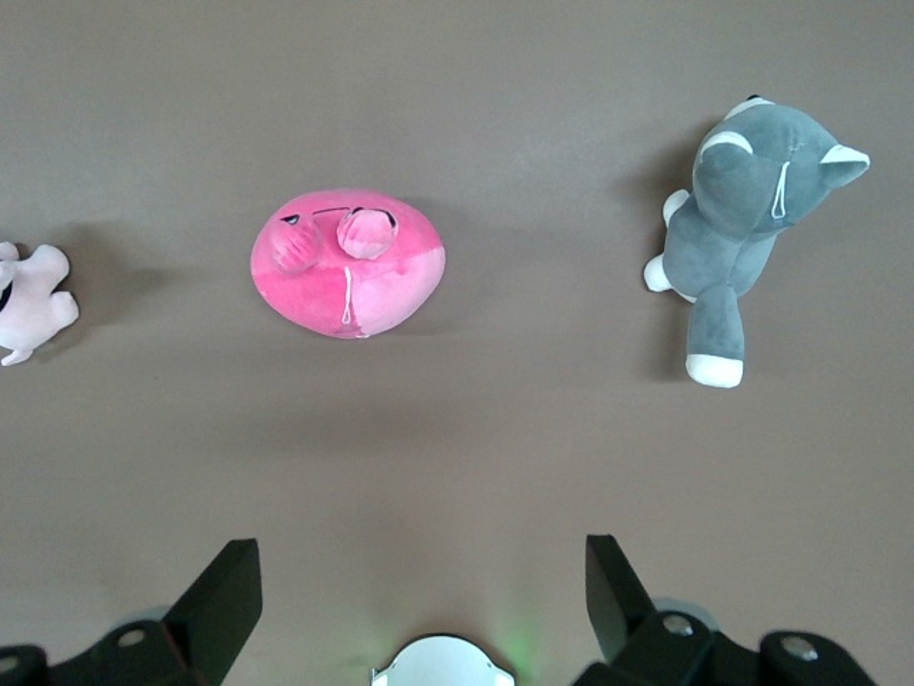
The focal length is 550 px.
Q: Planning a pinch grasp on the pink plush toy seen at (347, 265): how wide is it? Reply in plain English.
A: I'd say 18.8 cm.
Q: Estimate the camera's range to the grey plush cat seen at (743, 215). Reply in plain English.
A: It's 48.7 cm away.
